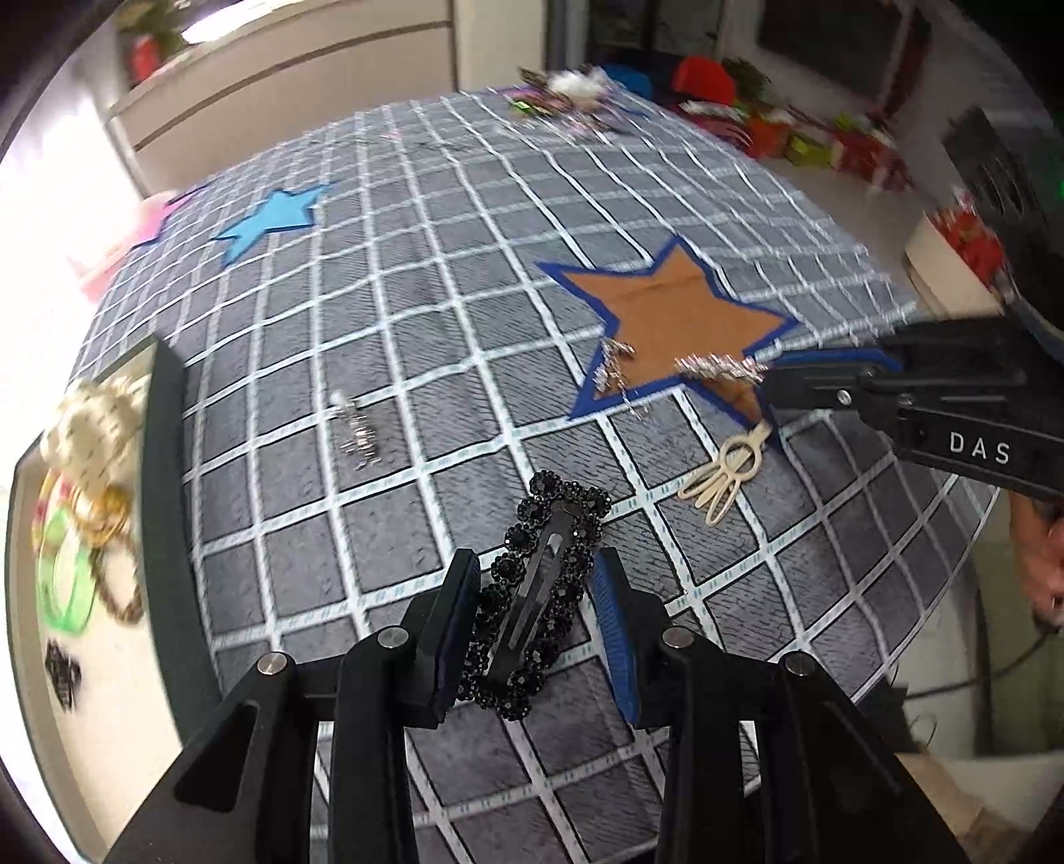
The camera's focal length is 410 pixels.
If the black beaded clip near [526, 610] and the silver charm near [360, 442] traded places, would the silver charm then be on the left or right of the black beaded clip in the photo?
=> right
Consider two statements: the silver charm is to the right of the black beaded clip, and the silver charm is to the left of the black beaded clip. Which statement fails, the first claim or the second claim?
=> the first claim
When a scanner sweeps this picture from top to bottom, does it reach the silver charm earlier than the black beaded clip?
=> yes
Turn the image upside down: which of the black beaded clip or the silver charm would now appear higher?
=> the black beaded clip
